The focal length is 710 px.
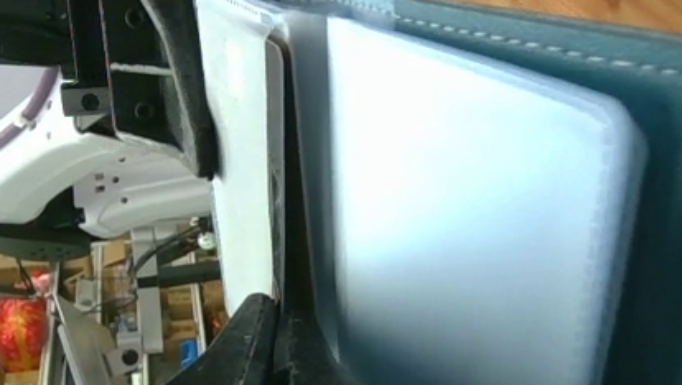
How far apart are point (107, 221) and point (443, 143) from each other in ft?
1.652

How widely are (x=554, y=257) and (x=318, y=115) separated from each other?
5.8cm

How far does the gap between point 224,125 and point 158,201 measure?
0.409 m

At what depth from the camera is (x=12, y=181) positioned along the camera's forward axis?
0.464 m

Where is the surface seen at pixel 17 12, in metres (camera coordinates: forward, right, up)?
(0.286, -0.133, 0.074)

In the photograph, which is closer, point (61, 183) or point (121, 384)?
point (61, 183)

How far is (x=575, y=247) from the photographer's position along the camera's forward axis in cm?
7.7

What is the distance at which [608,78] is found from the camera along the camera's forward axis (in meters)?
0.078

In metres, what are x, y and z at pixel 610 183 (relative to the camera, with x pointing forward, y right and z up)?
(0.072, 0.027, 0.001)

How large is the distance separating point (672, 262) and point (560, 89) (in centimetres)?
2.1

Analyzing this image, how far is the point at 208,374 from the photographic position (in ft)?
0.320

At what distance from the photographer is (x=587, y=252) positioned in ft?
0.250

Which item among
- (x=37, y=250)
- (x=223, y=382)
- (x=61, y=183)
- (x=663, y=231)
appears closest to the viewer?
(x=663, y=231)

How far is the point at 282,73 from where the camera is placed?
0.425ft

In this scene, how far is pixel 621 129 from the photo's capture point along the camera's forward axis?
0.071m

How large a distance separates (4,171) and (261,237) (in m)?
0.375

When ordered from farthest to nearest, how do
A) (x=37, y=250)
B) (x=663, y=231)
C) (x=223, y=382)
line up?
(x=37, y=250) → (x=223, y=382) → (x=663, y=231)

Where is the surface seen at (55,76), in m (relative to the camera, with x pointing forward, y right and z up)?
(0.424, -0.174, 0.070)

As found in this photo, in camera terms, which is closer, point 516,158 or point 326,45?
point 516,158

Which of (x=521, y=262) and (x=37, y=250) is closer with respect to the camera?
(x=521, y=262)

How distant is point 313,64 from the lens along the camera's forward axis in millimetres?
126

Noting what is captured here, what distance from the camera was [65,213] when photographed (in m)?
0.547
